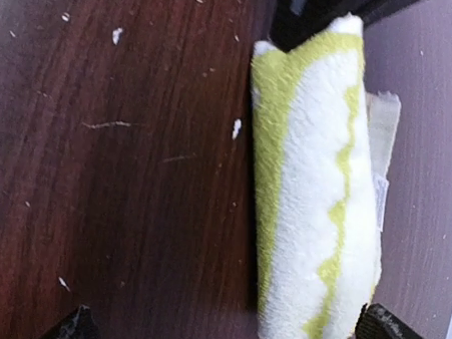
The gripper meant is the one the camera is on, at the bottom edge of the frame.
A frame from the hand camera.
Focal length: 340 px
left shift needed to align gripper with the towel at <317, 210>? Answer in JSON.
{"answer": false}
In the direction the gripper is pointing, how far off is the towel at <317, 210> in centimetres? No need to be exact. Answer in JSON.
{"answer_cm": 4}
